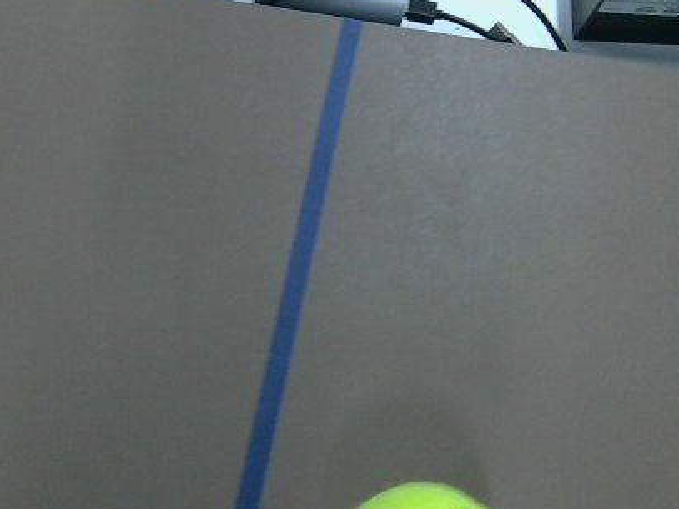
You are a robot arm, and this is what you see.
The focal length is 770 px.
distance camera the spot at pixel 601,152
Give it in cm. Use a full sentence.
The camera depth at the spot at pixel 601,152 is 37.1 centimeters.
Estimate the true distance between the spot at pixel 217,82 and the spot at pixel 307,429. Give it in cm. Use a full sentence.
The distance from the spot at pixel 217,82 to the spot at pixel 307,429 is 17.0 centimeters.
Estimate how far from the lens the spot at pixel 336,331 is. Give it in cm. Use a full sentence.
The spot at pixel 336,331 sits 34.7 centimeters from the camera.
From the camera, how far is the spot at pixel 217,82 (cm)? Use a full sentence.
The spot at pixel 217,82 sits 37.1 centimeters from the camera.
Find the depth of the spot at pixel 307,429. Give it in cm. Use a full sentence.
The estimated depth of the spot at pixel 307,429 from the camera is 33.7 centimeters.
